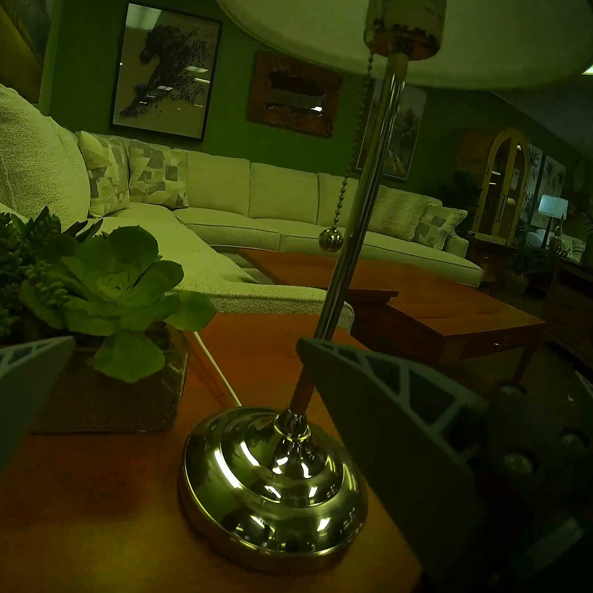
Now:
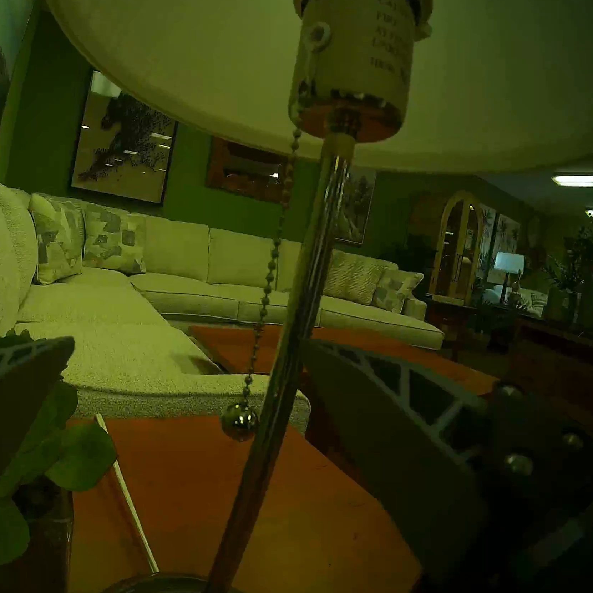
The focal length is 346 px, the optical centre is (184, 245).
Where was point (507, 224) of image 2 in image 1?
[553, 167]
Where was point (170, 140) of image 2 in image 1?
[209, 73]
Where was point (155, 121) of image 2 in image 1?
[194, 53]
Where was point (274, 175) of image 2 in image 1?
[317, 107]
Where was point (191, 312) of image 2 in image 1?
[233, 244]
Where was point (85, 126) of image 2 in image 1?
[121, 62]
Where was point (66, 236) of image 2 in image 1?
[114, 172]
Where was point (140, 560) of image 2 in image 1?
[226, 404]
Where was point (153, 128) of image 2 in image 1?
[191, 61]
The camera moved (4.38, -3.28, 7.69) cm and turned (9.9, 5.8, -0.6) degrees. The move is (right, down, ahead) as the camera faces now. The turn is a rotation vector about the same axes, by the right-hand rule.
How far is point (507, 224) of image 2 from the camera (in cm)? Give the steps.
Match in image 1: (553, 167)
Lens distortion: too large to triangulate
Depth by eye ≈ 410.4 cm
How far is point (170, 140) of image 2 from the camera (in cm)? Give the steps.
Match in image 1: (209, 73)
Lens distortion: small
Corrected for the turn = (209, 73) rotated by (-9.9, -5.8, 0.6) degrees = (175, 143)
Parallax in x = 175 - 170 = 5 px, too small to triangulate
Depth by eye ≈ 270.2 cm
